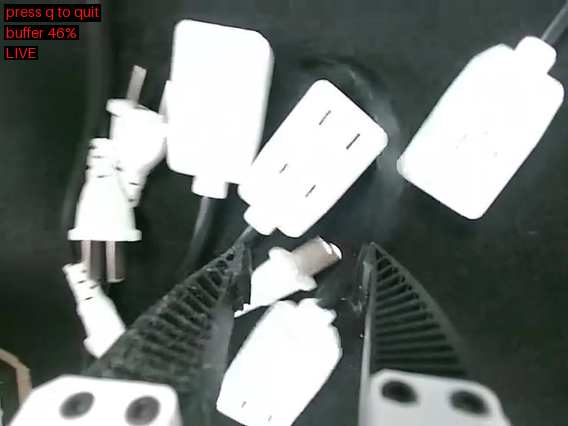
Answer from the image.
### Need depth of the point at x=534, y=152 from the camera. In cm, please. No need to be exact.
15

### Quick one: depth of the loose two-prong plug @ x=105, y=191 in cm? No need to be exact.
15

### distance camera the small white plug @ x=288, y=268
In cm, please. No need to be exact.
15

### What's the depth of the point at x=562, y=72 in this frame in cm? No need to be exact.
14

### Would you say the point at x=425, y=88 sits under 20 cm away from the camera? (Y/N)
Y

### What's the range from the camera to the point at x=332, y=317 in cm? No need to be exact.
16

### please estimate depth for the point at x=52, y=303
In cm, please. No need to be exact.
17

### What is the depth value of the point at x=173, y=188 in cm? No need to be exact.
16

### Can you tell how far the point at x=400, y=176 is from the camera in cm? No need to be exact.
15

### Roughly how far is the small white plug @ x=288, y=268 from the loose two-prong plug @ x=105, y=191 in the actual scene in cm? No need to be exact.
8

